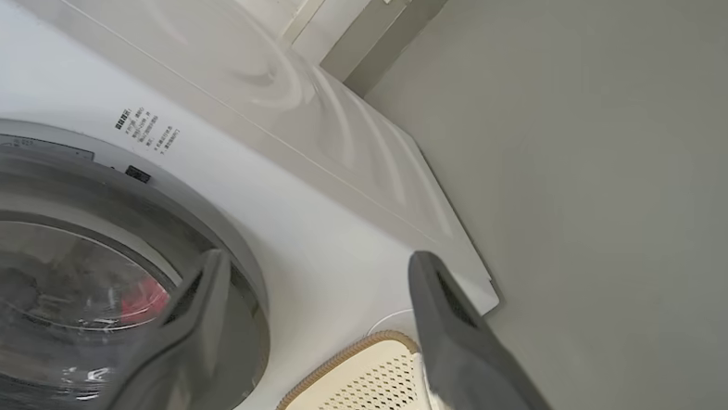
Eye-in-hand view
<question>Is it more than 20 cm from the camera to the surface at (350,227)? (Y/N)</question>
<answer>Y</answer>
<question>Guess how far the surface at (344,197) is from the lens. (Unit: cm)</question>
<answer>about 46.0 cm</answer>
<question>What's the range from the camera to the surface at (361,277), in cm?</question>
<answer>about 51.3 cm</answer>
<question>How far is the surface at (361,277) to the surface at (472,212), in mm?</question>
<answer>about 273 mm</answer>
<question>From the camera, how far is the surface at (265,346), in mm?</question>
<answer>about 486 mm</answer>
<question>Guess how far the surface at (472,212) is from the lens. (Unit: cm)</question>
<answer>about 71.9 cm</answer>
